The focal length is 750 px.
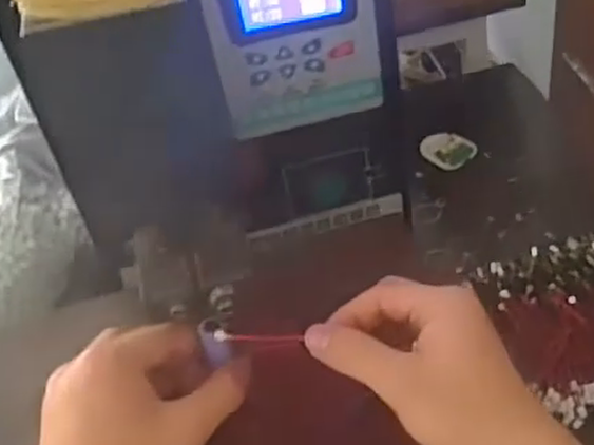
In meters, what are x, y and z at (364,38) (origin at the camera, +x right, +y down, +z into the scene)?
(0.046, -0.124, 0.500)

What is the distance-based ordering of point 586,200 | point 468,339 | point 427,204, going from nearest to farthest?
point 468,339, point 427,204, point 586,200

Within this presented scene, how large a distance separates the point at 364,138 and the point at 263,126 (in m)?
0.078

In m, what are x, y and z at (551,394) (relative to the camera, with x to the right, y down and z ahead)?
(0.189, 0.129, 0.548)

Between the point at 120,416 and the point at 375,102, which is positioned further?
the point at 375,102

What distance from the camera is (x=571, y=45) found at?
1.192 meters

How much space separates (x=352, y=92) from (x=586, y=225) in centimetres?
42.7

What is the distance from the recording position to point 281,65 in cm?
50.3

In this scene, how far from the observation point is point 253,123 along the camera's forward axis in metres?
0.528

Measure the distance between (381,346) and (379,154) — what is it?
0.735 ft

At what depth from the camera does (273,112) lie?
52.7cm

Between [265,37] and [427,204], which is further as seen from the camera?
[427,204]

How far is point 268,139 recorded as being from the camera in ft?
1.791

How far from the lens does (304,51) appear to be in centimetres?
50.1

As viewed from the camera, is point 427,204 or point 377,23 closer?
point 377,23

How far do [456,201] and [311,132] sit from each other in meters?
0.240

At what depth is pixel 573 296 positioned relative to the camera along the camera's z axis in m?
0.604

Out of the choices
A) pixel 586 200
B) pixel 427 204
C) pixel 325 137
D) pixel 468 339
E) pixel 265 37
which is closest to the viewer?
pixel 468 339

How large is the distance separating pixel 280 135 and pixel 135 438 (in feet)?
0.763

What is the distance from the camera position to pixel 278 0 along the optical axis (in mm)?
476

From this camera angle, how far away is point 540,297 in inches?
24.11

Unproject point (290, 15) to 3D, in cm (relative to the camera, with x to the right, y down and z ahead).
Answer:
(-0.3, -13.3, 48.4)
